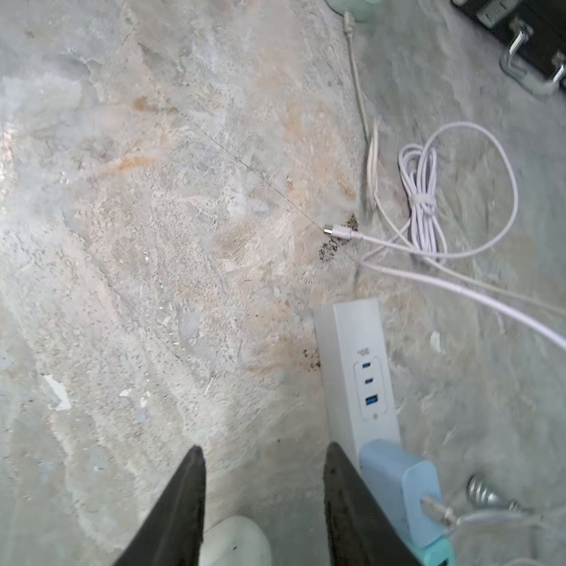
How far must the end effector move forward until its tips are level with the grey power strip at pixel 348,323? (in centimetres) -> roughly 13.5 cm
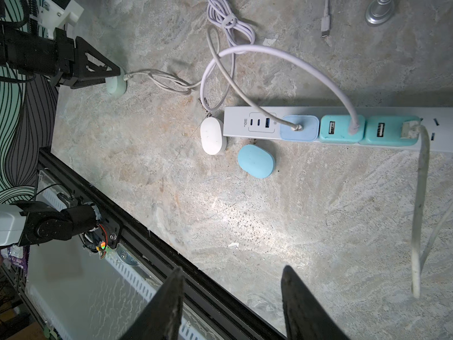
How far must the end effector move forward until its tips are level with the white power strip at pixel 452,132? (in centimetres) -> roughly 13.1 cm
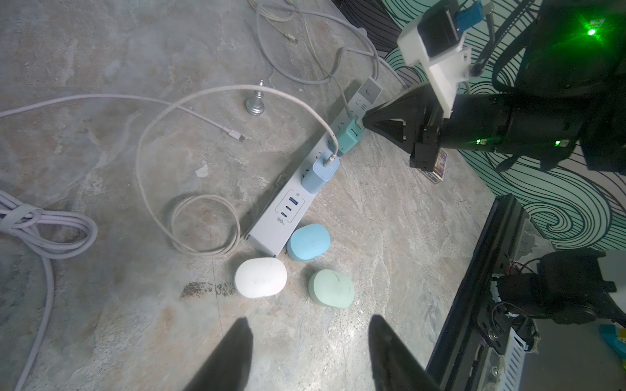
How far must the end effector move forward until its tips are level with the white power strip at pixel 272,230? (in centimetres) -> roughly 16.0 cm
